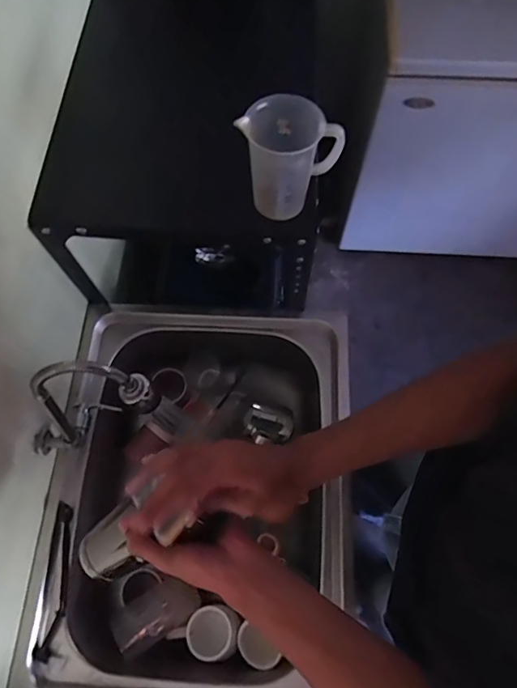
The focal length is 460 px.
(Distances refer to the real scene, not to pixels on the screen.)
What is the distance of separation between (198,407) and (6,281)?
450 millimetres

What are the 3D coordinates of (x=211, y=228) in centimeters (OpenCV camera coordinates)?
(-9.7, -24.0, 95.6)

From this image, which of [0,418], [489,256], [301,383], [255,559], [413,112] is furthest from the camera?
[489,256]

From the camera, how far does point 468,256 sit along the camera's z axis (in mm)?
1743

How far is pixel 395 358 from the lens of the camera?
1655mm

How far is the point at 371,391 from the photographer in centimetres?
157.5

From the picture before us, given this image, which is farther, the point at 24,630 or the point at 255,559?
the point at 24,630

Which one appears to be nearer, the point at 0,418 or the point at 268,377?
the point at 0,418

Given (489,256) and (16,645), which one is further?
(489,256)

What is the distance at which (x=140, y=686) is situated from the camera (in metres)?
0.638

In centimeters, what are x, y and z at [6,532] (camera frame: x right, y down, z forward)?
(-34.3, 25.6, 62.3)

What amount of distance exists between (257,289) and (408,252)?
991mm

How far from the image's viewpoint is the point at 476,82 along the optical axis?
43.10 inches

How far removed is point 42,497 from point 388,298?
1.347 m

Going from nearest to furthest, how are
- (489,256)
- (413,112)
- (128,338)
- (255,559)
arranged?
(255,559) < (128,338) < (413,112) < (489,256)

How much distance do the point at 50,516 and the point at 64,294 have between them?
0.348 m

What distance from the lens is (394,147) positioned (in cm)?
140.0

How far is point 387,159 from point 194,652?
1.392 m

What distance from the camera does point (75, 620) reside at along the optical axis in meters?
0.677

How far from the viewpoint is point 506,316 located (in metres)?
1.633

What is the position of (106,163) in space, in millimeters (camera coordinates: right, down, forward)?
(-281, -334, 849)

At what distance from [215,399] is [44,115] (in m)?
0.554

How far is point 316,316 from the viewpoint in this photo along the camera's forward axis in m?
0.840
